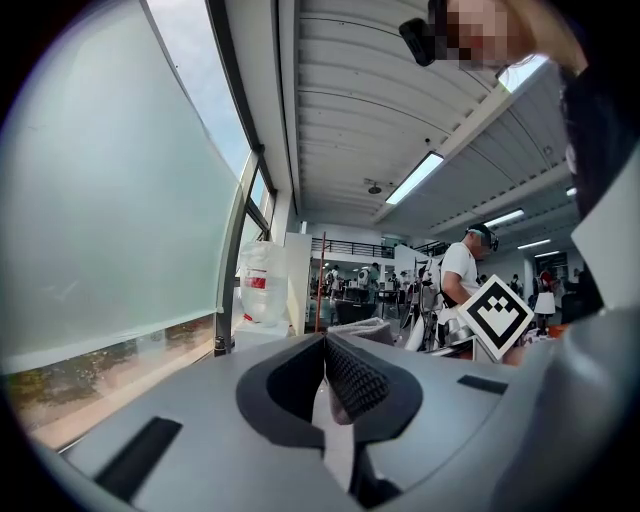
Camera-to-point at (384, 273) range in metres?
Answer: 3.98 meters
How far away does the point at (213, 180) sit from the point where this was shot in metres?
Answer: 0.94 meters
I wonder if the point at (388, 176) is further away from the camera than the point at (198, 350).
Answer: yes
So how far away from us is the point at (224, 349) in this picture in metres?
Answer: 0.94 meters
Any idea how far the point at (213, 180) is from the point at (430, 148) in metres?
Answer: 2.46 meters
